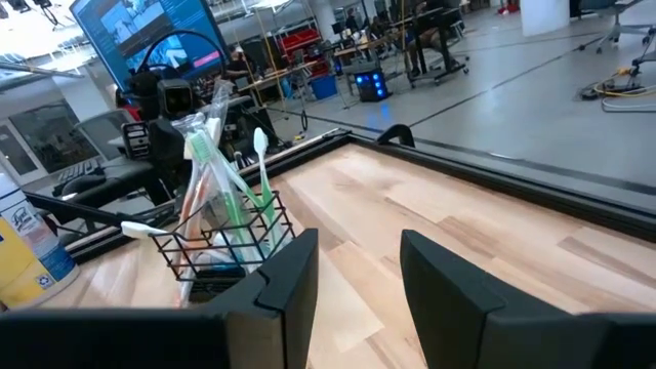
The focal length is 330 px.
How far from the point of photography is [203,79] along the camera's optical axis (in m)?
1.133

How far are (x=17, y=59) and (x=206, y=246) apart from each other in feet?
18.653

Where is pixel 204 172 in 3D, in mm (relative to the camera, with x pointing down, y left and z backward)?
(-13, 121, -324)

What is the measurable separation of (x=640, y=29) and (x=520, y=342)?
17.357 ft

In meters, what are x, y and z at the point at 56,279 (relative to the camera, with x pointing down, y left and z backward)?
(0.161, 0.465, -0.565)

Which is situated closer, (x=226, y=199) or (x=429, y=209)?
(x=226, y=199)

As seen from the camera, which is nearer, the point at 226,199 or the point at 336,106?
the point at 226,199

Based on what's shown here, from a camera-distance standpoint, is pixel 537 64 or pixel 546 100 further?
pixel 537 64

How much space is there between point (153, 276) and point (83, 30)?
1.302 metres

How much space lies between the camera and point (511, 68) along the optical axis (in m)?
4.374

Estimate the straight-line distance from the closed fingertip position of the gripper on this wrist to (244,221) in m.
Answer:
0.265

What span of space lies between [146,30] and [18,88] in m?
4.668

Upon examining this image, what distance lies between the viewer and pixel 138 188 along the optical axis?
1.066m

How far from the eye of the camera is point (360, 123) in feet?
13.852

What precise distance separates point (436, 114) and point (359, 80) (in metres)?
1.804

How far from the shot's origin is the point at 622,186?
1697 millimetres

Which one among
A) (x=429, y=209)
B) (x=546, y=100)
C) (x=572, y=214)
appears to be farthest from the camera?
(x=546, y=100)

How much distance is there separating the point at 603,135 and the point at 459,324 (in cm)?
282.5

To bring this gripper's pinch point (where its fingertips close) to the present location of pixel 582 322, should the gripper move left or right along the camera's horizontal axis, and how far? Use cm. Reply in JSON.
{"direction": "right", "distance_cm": 1.9}

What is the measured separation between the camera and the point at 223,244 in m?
0.386

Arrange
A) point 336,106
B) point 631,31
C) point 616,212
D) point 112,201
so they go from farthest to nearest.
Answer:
point 336,106
point 631,31
point 112,201
point 616,212

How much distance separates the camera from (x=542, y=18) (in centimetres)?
513.1

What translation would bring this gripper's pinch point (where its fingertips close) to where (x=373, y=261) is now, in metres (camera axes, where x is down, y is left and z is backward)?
(0.068, -0.041, -0.268)

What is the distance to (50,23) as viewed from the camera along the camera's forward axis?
4281 millimetres

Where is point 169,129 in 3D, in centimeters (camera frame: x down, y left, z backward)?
(-8.5, 24.0, -50.1)

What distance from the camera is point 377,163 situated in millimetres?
636

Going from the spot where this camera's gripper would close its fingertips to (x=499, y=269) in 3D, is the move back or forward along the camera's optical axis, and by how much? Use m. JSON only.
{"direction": "forward", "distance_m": 0.200}
